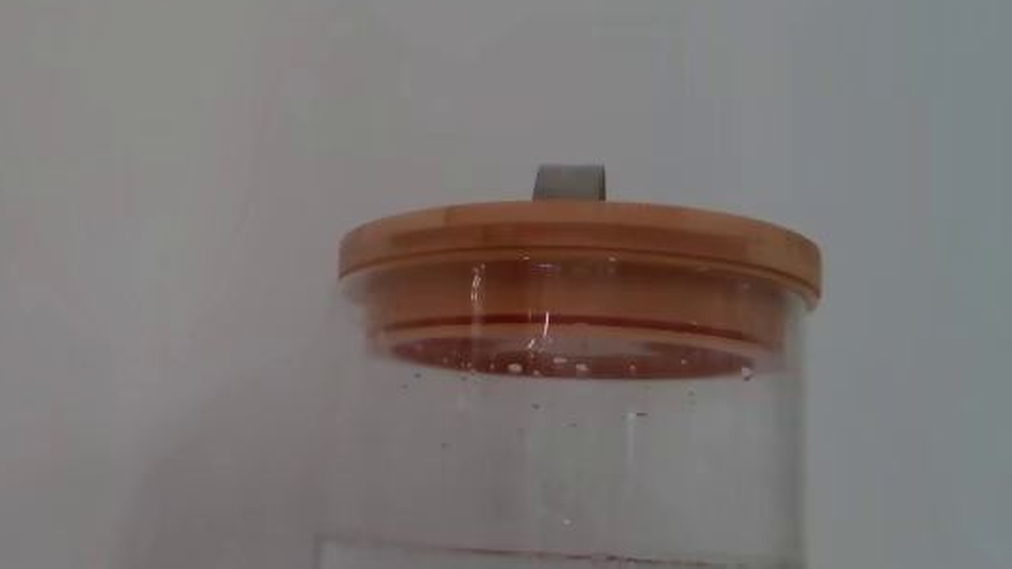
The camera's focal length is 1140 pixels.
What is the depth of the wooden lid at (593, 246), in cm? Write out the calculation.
Actual span ≈ 13.0 cm
Opposite edges: (352, 231), (818, 261)
Span in the image = sqrt((818 - 352)^2 + (261 - 231)^2) = 467 px
Depth = focal length * actual span / span in the image = 1140 * 13.0 / 467 = 31.7 cm
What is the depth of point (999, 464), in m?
0.48
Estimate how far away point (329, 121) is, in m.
0.46
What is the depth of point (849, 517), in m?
0.47
